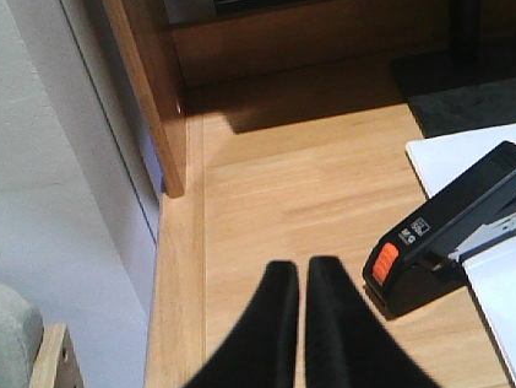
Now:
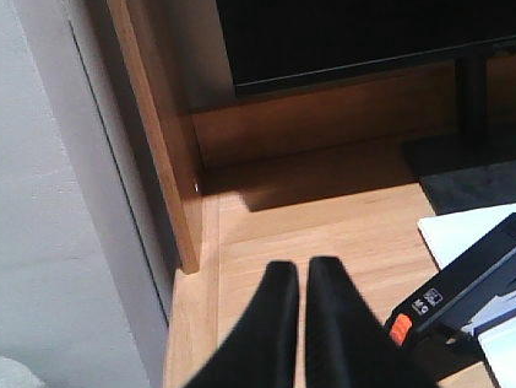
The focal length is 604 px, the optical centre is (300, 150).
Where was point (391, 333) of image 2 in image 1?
[377, 262]
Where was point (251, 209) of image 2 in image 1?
[236, 130]
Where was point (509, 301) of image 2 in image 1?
[495, 228]
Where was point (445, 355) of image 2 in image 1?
[430, 281]
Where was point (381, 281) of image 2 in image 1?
[368, 206]
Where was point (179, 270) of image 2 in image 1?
[164, 194]
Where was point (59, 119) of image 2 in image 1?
[28, 41]
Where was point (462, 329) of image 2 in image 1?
[448, 256]
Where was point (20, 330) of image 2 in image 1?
[5, 254]
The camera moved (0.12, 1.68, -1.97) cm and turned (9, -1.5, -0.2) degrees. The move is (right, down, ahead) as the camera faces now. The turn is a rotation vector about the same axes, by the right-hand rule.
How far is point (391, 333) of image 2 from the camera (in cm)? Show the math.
Same point in image 1: (377, 262)
Lens distortion: small
Without the rotation = (377, 262) rotated by (-9, 1.5, 0.2) degrees = (396, 365)
Parallax in y = 365 - 333 = 32 px
Pixels from centre = 365 - 150 = 215 px
Depth = (focal length · move down - pixels from centre · move ahead) / parallax = (604 · 1.68 - 215 · (-1.97)) / 32 = (1014.72 - (-423.55)) / 32 = 1438.27 / 32 = 44.9 cm
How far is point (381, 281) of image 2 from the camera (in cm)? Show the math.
Same point in image 1: (368, 206)
Lens distortion: small
Without the rotation = (368, 206) rotated by (-9, 1.5, 0.2) degrees = (386, 305)
Parallax in y = 305 - 281 = 24 px
Pixels from centre = 305 - 150 = 155 px
Depth = (focal length · move down - pixels from centre · move ahead) / parallax = (604 · 1.68 - 155 · (-1.97)) / 24 = (1014.72 - (-305.35)) / 24 = 1320.07 / 24 = 55.0 cm
